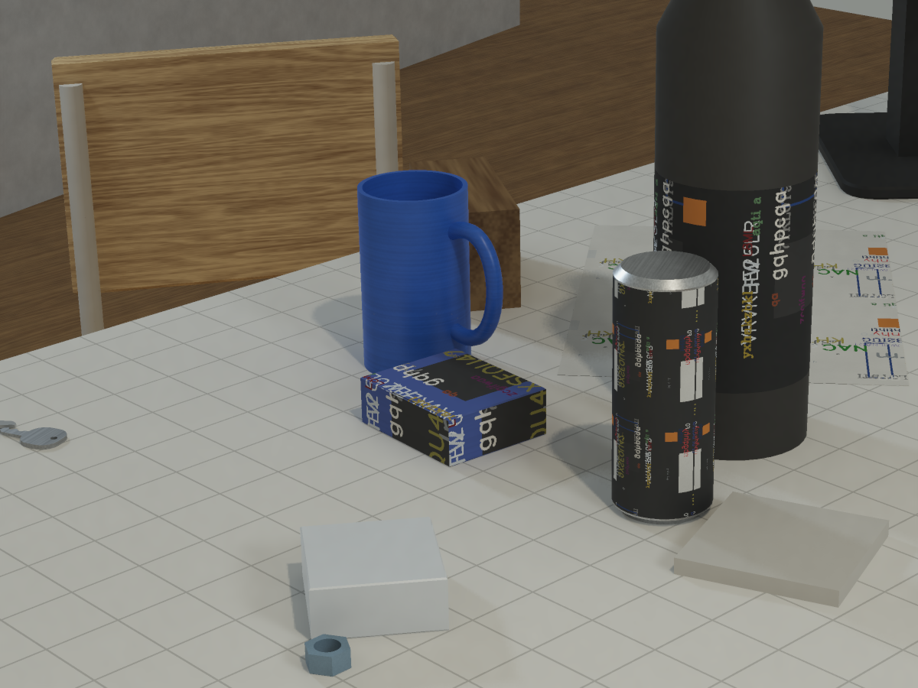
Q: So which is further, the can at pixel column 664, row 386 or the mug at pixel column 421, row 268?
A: The mug
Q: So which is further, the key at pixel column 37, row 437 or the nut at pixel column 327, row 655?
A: The key
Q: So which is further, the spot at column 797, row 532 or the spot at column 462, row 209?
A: The spot at column 462, row 209
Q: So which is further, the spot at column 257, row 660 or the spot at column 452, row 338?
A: The spot at column 452, row 338
